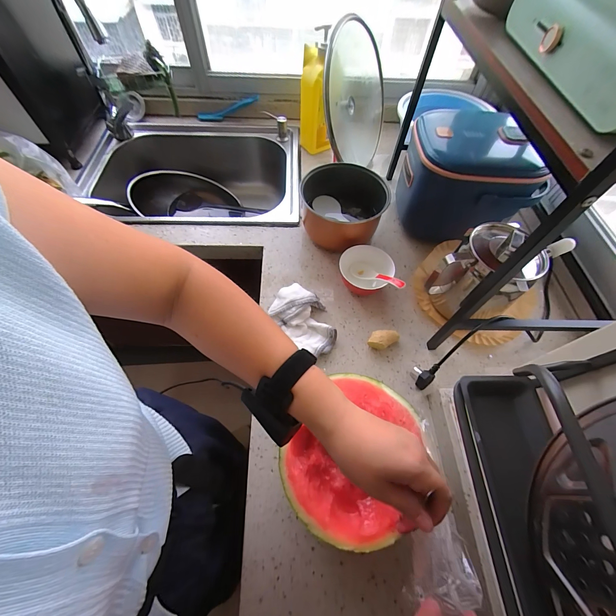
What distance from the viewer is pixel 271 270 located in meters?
0.642

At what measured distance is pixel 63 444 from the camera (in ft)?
0.517

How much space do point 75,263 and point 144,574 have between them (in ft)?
0.846

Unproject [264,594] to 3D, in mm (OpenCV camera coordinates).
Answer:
(-57, 378, 375)

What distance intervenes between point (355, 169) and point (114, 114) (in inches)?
28.21

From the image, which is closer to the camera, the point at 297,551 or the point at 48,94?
the point at 297,551

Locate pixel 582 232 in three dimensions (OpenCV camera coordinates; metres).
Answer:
(0.561, -0.154, 0.583)

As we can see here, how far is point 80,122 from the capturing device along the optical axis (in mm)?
871

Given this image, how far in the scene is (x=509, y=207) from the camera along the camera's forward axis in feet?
1.920

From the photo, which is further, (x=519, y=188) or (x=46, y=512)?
(x=519, y=188)

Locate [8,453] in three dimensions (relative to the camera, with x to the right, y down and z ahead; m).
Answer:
(-0.147, 0.071, 0.140)

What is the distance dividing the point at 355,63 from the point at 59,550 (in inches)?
40.49

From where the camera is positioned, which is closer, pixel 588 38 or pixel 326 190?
pixel 588 38

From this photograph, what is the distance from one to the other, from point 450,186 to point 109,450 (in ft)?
2.153

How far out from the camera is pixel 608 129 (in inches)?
10.28

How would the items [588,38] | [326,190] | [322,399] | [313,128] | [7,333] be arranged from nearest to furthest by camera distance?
[7,333] → [322,399] → [588,38] → [326,190] → [313,128]

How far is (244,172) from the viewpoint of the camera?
1.018m

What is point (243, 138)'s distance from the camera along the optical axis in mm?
920

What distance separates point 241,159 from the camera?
98.3 centimetres

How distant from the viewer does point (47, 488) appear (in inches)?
5.89

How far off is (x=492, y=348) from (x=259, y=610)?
546mm

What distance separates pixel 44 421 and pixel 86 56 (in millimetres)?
978

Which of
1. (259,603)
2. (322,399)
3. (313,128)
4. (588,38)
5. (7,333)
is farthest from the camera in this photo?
(313,128)
